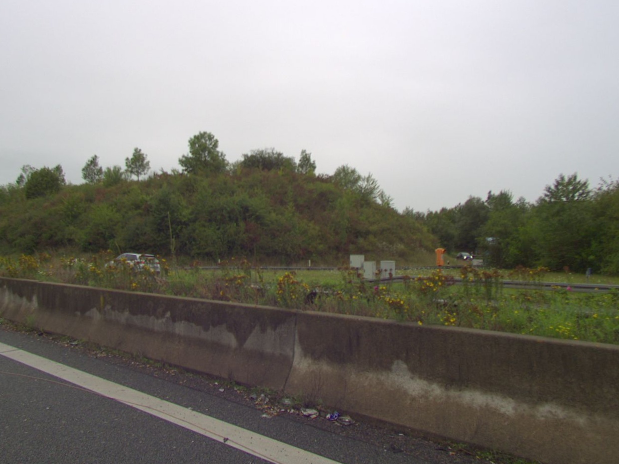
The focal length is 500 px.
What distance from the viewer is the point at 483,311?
15.9 feet

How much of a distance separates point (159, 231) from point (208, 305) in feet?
179

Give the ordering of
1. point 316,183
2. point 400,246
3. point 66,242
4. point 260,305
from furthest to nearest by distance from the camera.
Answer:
point 316,183
point 400,246
point 66,242
point 260,305

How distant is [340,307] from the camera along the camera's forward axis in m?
5.27

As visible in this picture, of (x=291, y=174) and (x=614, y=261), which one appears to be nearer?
(x=614, y=261)

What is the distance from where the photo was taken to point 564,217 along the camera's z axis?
125 ft

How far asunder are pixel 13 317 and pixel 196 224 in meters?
49.9

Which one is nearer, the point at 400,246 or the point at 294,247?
the point at 294,247

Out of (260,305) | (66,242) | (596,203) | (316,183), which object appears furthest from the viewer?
(316,183)

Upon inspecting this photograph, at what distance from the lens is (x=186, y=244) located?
55.5 meters

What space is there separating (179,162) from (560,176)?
52.5 meters

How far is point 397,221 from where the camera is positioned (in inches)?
3016

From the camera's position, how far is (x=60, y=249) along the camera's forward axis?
62.8m

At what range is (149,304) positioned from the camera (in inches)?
245

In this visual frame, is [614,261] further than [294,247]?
No

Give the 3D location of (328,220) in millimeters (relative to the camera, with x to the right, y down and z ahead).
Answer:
(2329, -1424, 65640)

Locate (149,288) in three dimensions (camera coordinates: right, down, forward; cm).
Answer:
(-235, 80, 704)

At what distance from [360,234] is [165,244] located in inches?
1016

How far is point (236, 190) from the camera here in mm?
68221

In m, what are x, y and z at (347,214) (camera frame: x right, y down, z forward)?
(4.77, -2.27, 66.15)

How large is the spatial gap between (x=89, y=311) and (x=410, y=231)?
72.9 metres

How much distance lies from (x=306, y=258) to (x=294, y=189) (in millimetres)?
14416

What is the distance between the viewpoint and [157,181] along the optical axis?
71.7m
